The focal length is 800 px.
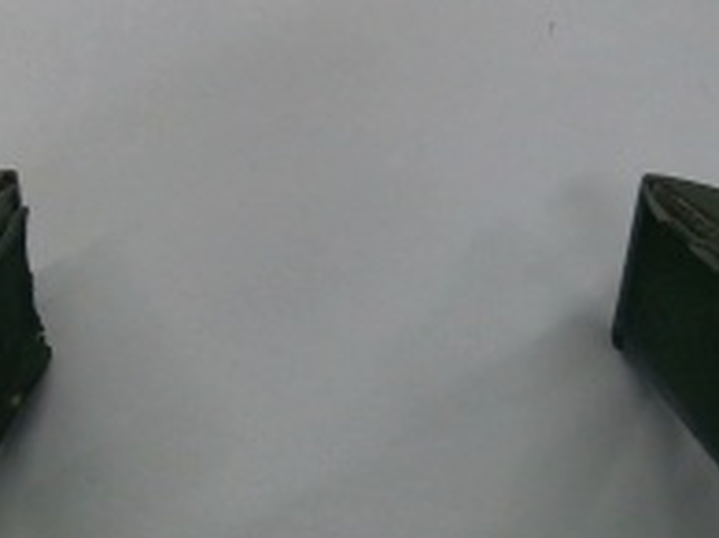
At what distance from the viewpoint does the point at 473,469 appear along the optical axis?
0.099m

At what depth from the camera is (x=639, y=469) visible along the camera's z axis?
0.101 metres

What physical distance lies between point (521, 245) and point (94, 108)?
64 mm

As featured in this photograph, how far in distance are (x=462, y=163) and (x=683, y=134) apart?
0.034 metres

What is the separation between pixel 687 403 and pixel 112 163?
3.07 inches

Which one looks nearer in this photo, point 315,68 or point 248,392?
point 248,392

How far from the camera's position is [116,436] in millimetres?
95

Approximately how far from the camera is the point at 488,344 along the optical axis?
4.16 inches

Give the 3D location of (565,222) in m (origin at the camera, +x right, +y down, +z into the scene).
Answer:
(0.028, -0.006, 0.114)

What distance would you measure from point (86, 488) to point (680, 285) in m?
0.069

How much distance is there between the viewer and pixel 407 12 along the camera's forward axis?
0.126 meters

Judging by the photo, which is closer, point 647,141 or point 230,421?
point 230,421

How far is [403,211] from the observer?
11.2cm

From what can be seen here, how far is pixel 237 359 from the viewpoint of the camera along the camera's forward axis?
0.101 meters

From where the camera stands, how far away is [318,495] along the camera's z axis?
9.5cm

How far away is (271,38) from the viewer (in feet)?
0.400

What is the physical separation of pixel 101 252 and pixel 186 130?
22 mm

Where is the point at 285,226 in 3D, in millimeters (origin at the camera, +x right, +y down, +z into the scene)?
(-10, -6, 109)

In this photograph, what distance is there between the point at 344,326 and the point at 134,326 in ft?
0.089

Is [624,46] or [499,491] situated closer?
[499,491]

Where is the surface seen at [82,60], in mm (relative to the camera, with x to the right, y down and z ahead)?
(-42, -32, 117)
